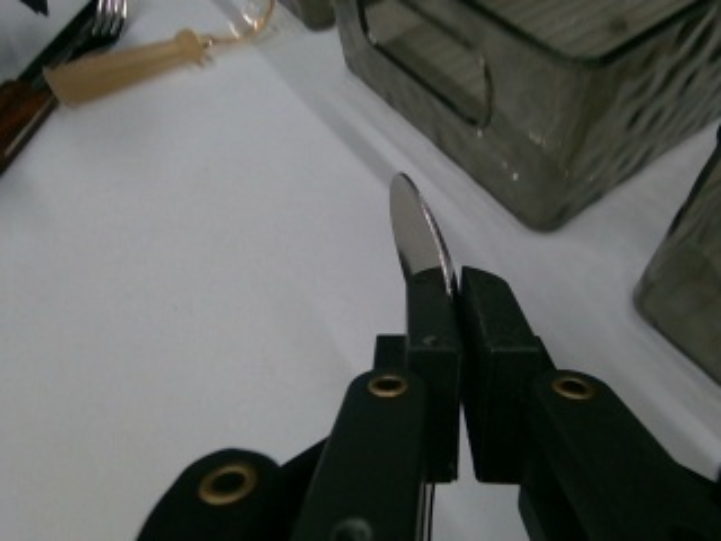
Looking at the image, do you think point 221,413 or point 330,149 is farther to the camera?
point 330,149

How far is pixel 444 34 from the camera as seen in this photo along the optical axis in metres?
0.17

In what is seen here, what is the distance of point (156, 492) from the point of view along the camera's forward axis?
6.27 inches

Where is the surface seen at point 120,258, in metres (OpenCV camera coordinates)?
(-0.100, -0.005, 0.215)

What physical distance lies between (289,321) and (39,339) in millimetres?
99

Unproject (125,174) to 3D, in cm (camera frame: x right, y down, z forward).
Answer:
(-11.2, -4.6, 24.4)

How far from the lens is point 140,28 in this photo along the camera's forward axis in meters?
0.32

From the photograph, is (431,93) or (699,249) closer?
(699,249)

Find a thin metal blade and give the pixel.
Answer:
(417, 231)

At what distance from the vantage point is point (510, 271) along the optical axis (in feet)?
0.59

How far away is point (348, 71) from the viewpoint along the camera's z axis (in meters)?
0.26

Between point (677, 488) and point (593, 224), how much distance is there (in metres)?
0.15

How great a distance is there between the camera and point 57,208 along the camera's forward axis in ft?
0.78

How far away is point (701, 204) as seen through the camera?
11.7 centimetres

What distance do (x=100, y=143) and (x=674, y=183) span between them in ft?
0.89

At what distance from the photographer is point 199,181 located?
0.764ft

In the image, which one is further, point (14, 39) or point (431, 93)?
point (14, 39)

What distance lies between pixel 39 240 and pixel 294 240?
0.12m
